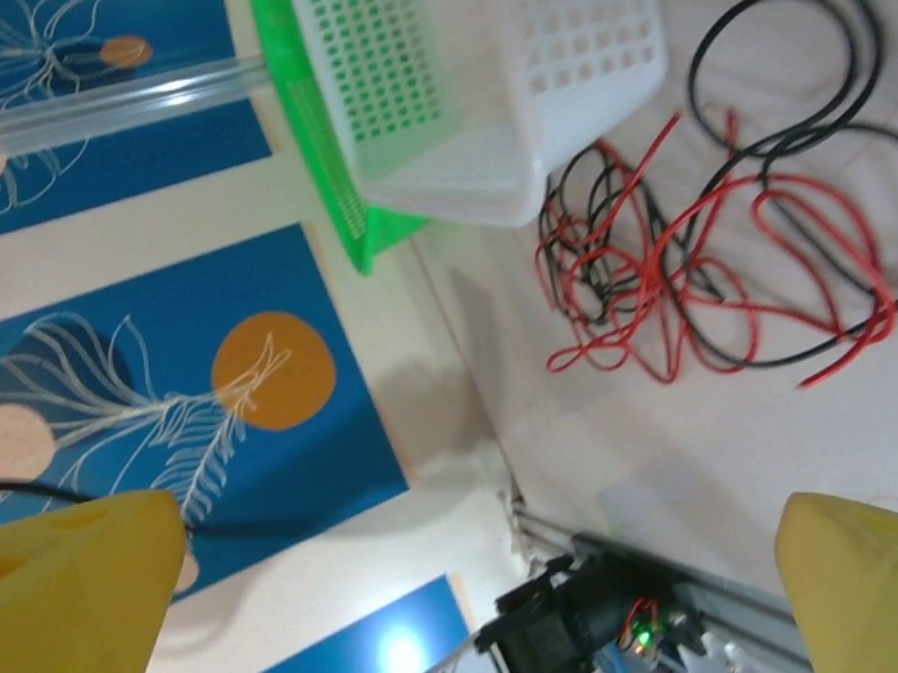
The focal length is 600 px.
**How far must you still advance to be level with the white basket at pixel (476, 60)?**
Approximately 41.7 centimetres

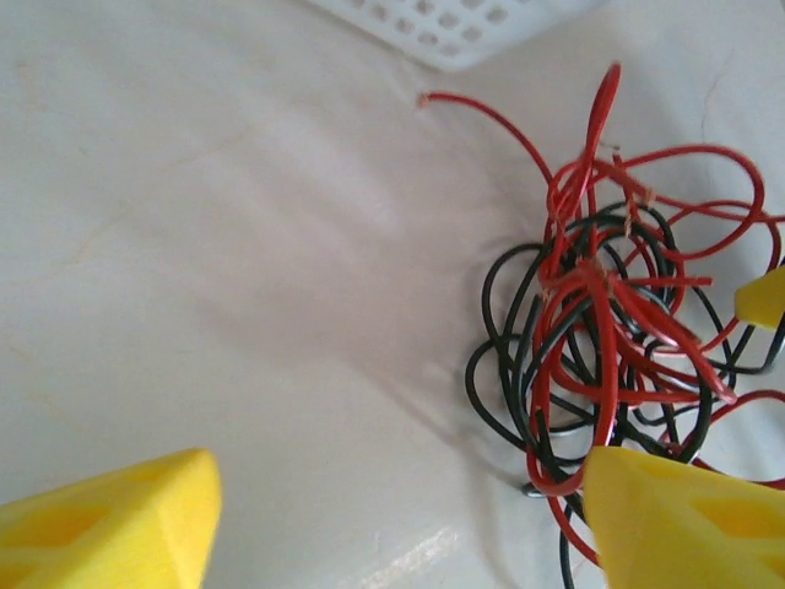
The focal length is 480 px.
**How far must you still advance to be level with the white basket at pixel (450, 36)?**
Approximately 13.7 centimetres

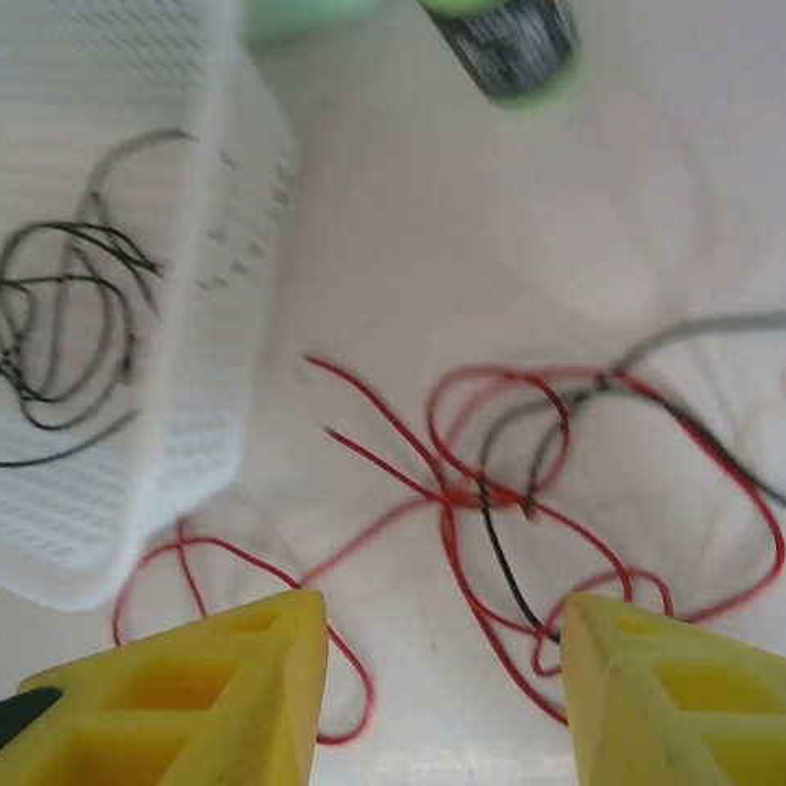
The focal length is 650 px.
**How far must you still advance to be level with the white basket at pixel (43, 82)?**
Approximately 33.9 centimetres

